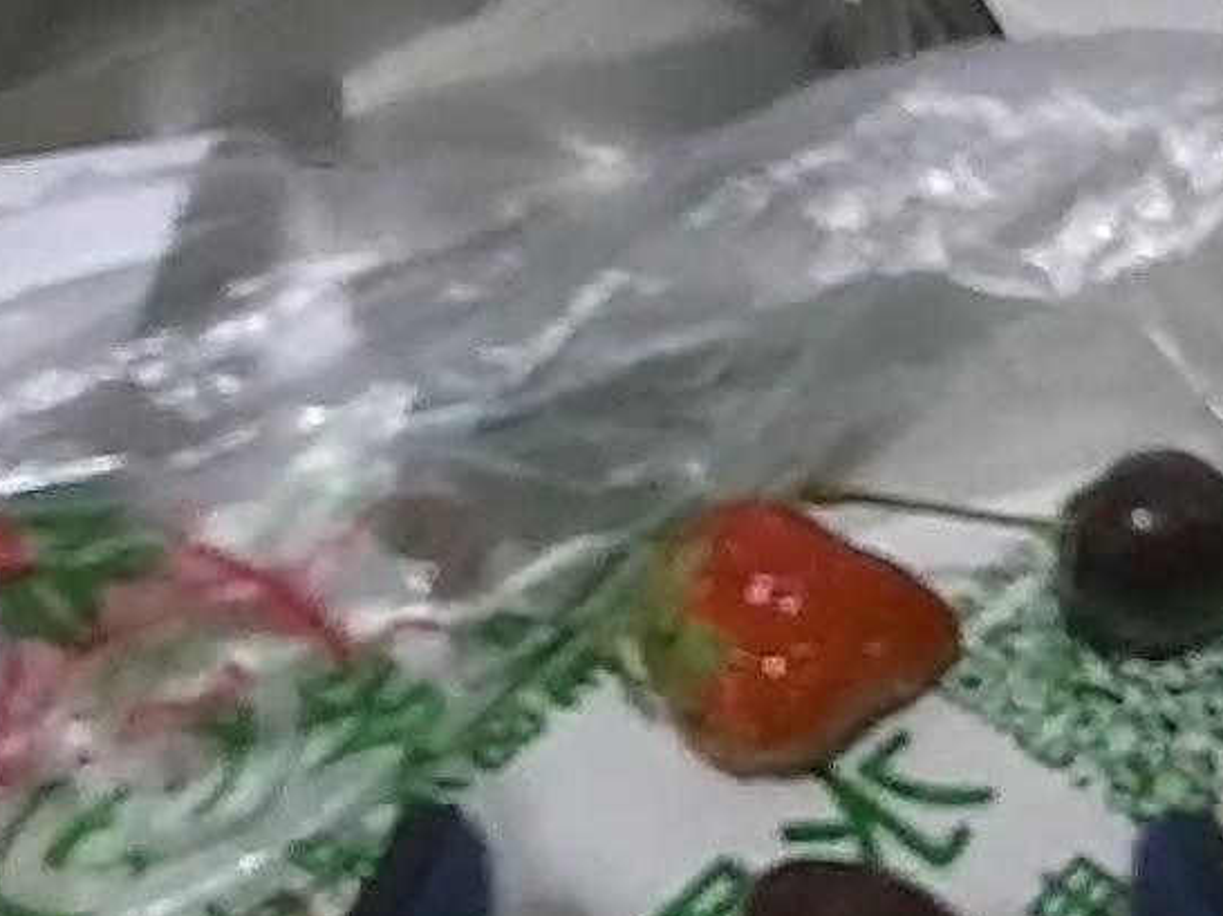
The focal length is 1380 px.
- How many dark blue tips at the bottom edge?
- Two tips
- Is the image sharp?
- No, it looks soft and blurry, with little fine detail.
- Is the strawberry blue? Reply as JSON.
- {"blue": false, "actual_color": "red"}
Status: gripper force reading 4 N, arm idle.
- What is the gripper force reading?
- The gripper force reading is 4 N.
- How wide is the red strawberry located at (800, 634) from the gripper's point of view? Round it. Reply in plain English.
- The red strawberry located at (800, 634) is roughly 3 centimeters across.
